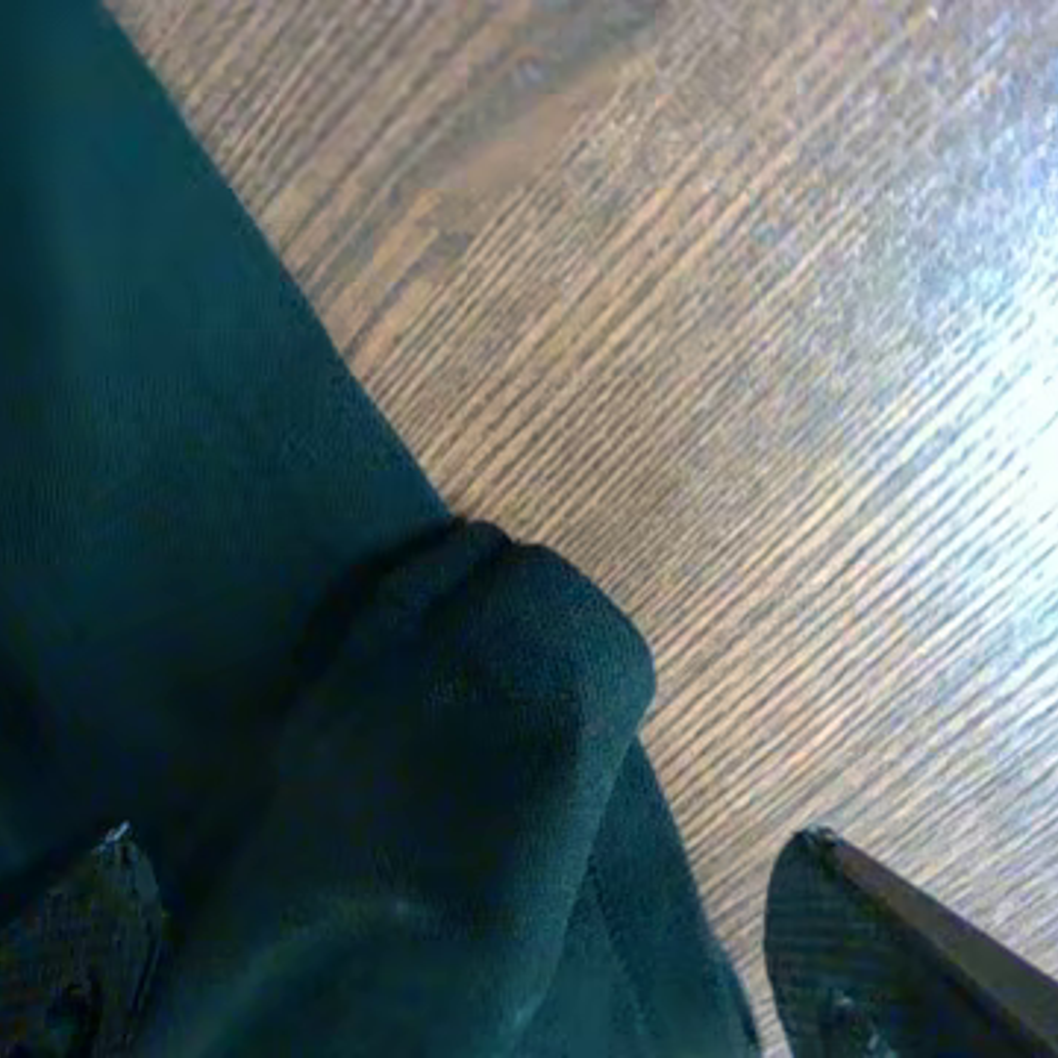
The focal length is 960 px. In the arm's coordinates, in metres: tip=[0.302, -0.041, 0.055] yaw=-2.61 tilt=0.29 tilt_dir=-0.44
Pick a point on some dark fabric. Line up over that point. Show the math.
Dark fabric: at (7, 571)
Where the gripper would land: (515, 699)
Gap right in the image ≈ -0.088 m
Gap up in the image ≈ 0.014 m
Image right, in the arm's axes = (cos(yaw), sin(yaw)) = (cos(-2.61), sin(-2.61)) = (-0.862, -0.507)
Image up, in the arm's axes = (-sin(yaw), cos(yaw)) = (0.507, -0.862)
Move = gap right · image right + gap up · image up = -0.088 · (-0.862, -0.507) + 0.014 · (0.507, -0.862) = (0.083, 0.033) m
New position = tip + move = (0.302, -0.041) + (0.083, 0.033) = (0.385, -0.008) m
Length of the move = √(0.083² + 0.033²) = 0.089 m
Lined up before moving (within 0.02 m)? 0.089 ≥ 0.02, so no
